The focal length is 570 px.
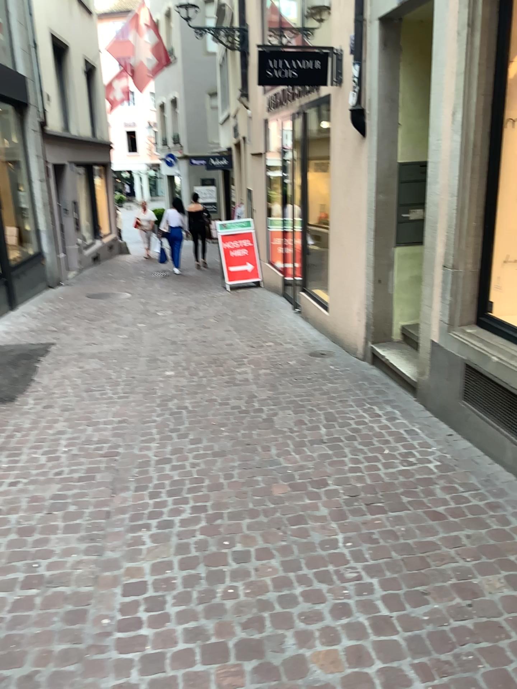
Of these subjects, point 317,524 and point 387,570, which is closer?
point 387,570

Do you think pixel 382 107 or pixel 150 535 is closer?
pixel 150 535

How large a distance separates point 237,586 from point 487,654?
93cm

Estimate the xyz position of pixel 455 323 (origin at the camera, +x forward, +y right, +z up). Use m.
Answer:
(3.59, 1.24, 0.09)

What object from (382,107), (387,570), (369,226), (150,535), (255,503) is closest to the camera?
(387,570)

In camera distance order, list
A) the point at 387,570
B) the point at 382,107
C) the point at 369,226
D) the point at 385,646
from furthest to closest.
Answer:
1. the point at 369,226
2. the point at 382,107
3. the point at 387,570
4. the point at 385,646

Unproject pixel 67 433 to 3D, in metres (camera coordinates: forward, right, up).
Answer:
(3.93, -1.31, -0.66)

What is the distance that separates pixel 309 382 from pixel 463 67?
8.27 ft

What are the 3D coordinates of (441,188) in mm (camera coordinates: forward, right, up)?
(3539, 1139, 919)

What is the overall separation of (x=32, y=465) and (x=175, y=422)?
98cm

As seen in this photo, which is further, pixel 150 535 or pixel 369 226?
pixel 369 226

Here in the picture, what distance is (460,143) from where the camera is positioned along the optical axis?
3332mm

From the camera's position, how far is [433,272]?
12.2ft

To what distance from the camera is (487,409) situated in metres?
3.26

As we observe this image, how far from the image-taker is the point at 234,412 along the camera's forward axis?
416cm

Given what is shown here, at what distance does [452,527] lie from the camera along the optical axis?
8.53ft

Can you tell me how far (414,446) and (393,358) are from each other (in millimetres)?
1427

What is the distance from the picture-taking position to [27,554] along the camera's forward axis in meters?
2.57

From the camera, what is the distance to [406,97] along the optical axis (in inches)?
187

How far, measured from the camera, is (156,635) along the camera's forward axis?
2061 millimetres

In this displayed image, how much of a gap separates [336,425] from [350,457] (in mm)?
489

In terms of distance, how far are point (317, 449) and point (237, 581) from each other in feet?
4.28

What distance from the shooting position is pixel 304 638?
201 centimetres
